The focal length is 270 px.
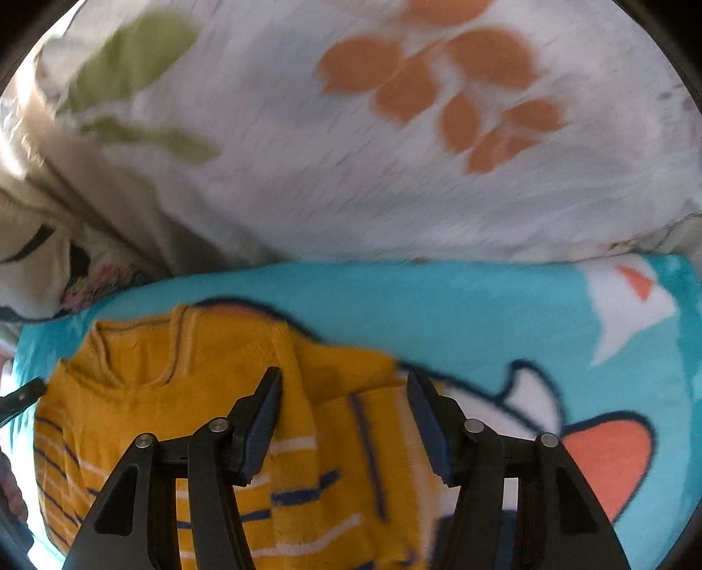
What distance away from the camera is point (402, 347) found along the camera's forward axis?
14.8 centimetres

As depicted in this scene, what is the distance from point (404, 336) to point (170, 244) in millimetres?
223

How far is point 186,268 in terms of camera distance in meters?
0.239

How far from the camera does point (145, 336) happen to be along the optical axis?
0.161m

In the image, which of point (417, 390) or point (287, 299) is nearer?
point (417, 390)

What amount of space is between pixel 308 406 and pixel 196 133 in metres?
0.114

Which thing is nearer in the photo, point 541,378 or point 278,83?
point 278,83

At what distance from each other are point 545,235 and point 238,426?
16.2cm

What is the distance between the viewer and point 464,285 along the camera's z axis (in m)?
0.152

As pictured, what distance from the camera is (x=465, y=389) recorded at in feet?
0.435

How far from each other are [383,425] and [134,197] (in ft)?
0.771

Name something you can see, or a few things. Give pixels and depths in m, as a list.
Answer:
- leaf-patterned pillow (395, 132): 0.071 m
- blanket (527, 329): 0.138 m

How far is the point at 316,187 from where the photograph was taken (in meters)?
0.099

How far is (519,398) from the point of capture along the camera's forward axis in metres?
0.124

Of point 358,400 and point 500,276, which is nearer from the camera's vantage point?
point 358,400

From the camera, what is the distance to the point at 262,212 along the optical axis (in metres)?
0.122

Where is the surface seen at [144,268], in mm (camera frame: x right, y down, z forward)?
(-220, -36, 232)

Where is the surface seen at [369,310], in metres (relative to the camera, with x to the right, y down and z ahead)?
(0.014, 0.006, 0.160)
